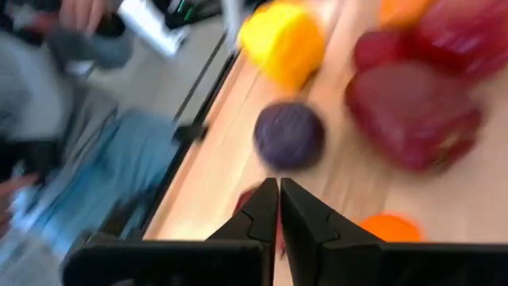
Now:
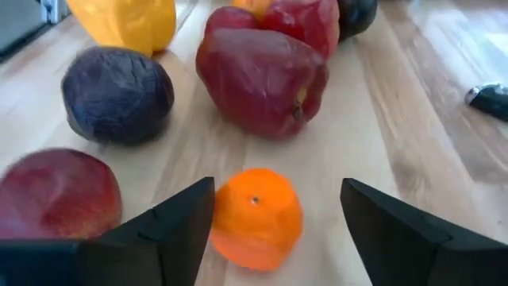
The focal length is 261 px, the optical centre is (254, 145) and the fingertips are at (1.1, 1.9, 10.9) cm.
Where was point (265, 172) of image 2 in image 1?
[396, 218]
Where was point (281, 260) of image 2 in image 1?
out of view
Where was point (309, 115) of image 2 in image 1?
[462, 153]
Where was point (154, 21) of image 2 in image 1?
[307, 55]
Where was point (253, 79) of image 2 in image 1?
[392, 136]
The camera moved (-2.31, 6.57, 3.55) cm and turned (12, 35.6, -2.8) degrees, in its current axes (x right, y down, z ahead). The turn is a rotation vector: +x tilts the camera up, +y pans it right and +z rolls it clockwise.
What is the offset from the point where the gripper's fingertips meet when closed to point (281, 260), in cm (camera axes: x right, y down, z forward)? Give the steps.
In image 1: out of view, so can't triangulate
Depth ≈ 10.8 cm
Right of the camera = (x − centre x) × depth / focal length = (281 − 254) × 10.8 / 261 = 1.1 cm
Down from the camera = (y − centre y) × depth / focal length = (260 − 145) × 10.8 / 261 = 4.8 cm
From the fingertips = (right, down, depth) − fingertips = (1.1, 4.8, 10.8) − (1.1, 1.9, 10.9) = (0.0, 2.9, -0.1) cm
Between the fingers? no
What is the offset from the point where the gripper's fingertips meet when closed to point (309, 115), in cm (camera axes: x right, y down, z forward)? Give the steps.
In image 1: (462, 153)
Lens distortion: small
Corrected for the turn = (462, 153) rotated by (-12, -35.6, 2.8) degrees = (268, 207)
Parallax in y = 207 − 115 = 92 px
Pixels from centre = 207 − 145 = 62 px
Depth = (focal length × move down − pixels from centre × move ahead) / parallax = (261 × 6.57 − 62 × 3.55) / 92 = (1714.77 − 220.1) / 92 = 1494.67 / 92 = 16.2 cm
Right of the camera = (x − centre x) × depth / focal length = (309 − 254) × 16.2 / 261 = 3.4 cm
Down from the camera = (y − centre y) × depth / focal length = (115 − 145) × 16.2 / 261 = -1.9 cm
From the fingertips = (right, down, depth) − fingertips = (3.4, -1.9, 16.2) − (1.1, 1.9, 10.9) = (2.3, -3.8, 5.3) cm
Between the fingers? no
